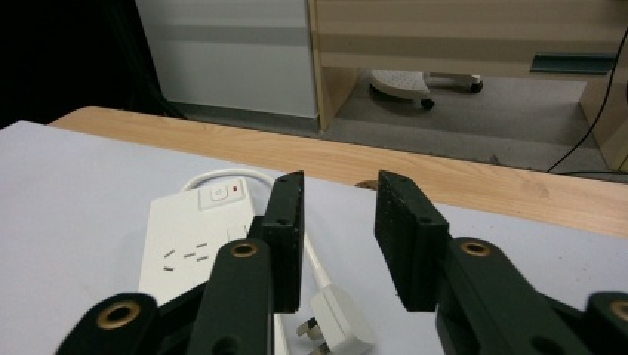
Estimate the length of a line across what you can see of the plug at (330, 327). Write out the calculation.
Real span ≈ 3.3 cm
Opposite edges: (311, 339), (359, 310)
Span in the image = √((359 − 311)² + (339 − 310)²) = 56 px
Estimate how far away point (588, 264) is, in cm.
22.1
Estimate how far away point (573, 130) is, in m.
1.40
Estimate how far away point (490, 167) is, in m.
0.34
